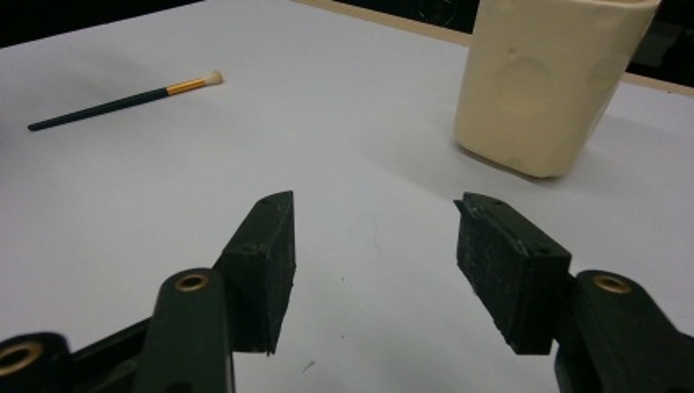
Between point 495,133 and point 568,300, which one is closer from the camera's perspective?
point 568,300

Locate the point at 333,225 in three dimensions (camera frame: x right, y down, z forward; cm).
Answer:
(-0.8, 1.7, 21.0)

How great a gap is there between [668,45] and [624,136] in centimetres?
142.2

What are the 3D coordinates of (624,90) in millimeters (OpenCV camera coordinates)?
(261, -98, 331)

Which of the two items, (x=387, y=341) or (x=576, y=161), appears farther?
(x=576, y=161)

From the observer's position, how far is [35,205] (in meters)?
0.225

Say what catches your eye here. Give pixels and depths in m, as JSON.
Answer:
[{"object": "brush", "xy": [123, 100], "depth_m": 0.316}, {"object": "cream cup", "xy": [552, 81], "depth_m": 0.191}]

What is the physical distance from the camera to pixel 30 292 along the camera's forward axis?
178 millimetres

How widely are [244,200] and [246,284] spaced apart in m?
0.162

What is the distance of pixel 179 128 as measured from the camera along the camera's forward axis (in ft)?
0.955

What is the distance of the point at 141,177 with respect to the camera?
244 millimetres

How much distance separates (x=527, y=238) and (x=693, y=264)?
181 mm

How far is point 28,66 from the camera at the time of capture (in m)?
0.383

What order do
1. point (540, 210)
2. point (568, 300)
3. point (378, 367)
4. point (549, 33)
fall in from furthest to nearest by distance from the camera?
point (540, 210), point (549, 33), point (378, 367), point (568, 300)

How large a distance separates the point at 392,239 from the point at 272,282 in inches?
5.19

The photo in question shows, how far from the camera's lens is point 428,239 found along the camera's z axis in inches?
7.88

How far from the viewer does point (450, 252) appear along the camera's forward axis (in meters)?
0.194

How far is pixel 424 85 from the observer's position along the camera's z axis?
345mm
